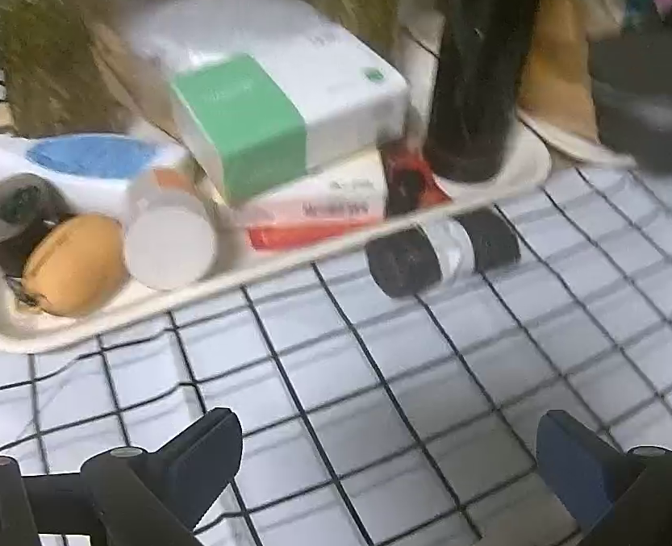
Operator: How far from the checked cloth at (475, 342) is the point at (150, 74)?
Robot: It's about 27.9 cm.
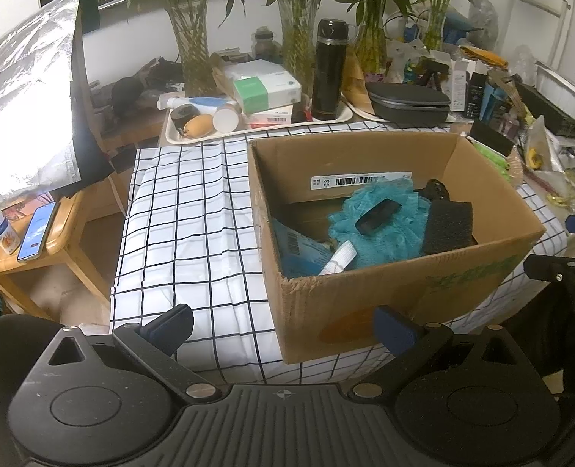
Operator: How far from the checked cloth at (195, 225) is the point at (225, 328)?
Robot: It's about 17.1 cm.
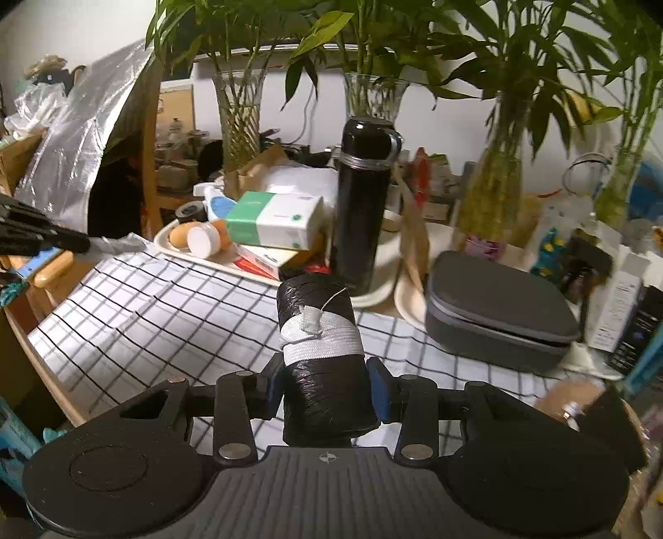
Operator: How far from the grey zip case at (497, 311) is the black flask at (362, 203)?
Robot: It's about 20.1 cm.
